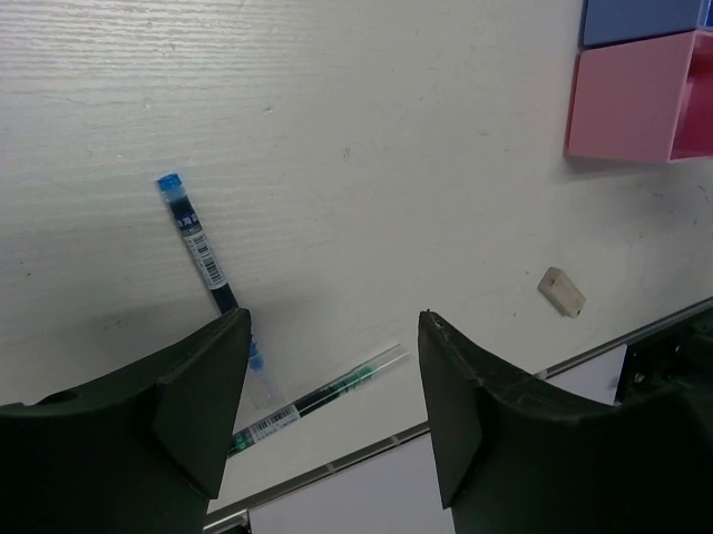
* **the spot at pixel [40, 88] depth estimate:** 16.9 cm
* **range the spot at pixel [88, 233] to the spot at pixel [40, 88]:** 5.9 cm
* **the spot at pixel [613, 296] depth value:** 41.6 cm
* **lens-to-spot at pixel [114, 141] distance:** 18.5 cm
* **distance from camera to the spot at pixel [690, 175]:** 42.4 cm
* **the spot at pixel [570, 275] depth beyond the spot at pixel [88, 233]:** 18.3 cm
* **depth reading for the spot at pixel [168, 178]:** 19.4 cm
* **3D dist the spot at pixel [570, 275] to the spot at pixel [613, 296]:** 7.9 cm
